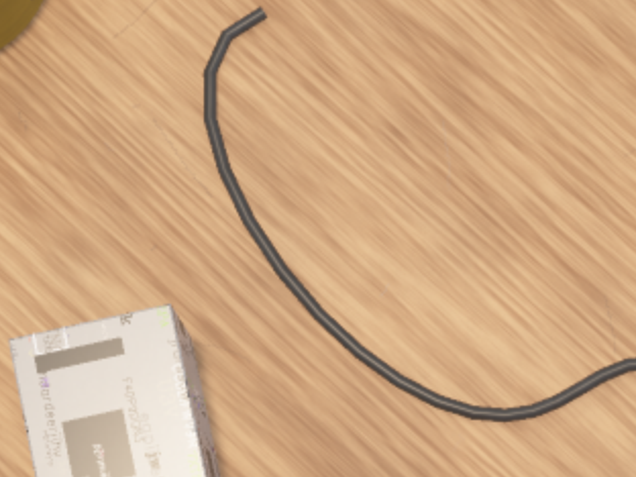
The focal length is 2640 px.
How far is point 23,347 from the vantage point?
0.941 meters

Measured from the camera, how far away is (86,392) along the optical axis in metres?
0.937

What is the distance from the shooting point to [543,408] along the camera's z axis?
100.4 centimetres

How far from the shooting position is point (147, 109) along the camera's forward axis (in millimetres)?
1038

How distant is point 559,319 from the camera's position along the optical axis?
101.5cm
